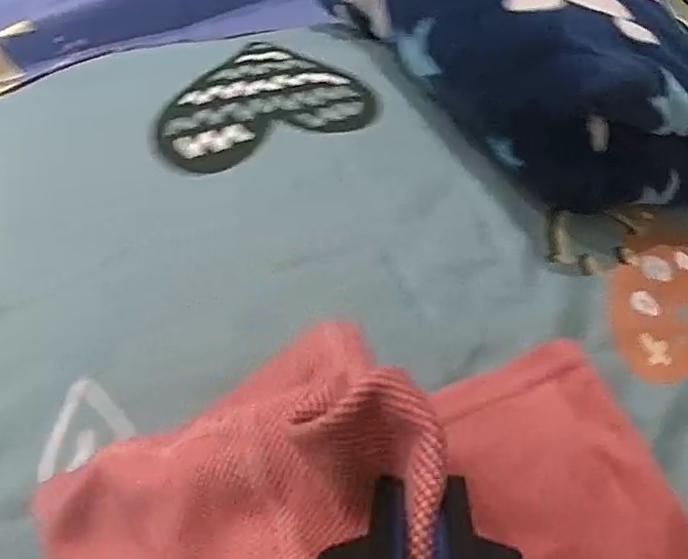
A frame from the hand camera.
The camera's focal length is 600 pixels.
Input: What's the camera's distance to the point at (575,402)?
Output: The depth is 23.9 cm.
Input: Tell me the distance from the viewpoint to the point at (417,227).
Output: Maybe 30.9 cm.
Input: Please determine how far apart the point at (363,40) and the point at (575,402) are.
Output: I'd say 32.1 cm.
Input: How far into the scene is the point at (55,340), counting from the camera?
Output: I'd estimate 24.7 cm.
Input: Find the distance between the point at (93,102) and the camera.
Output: Its depth is about 35.3 cm.
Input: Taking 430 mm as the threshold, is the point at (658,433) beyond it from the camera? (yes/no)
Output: No.
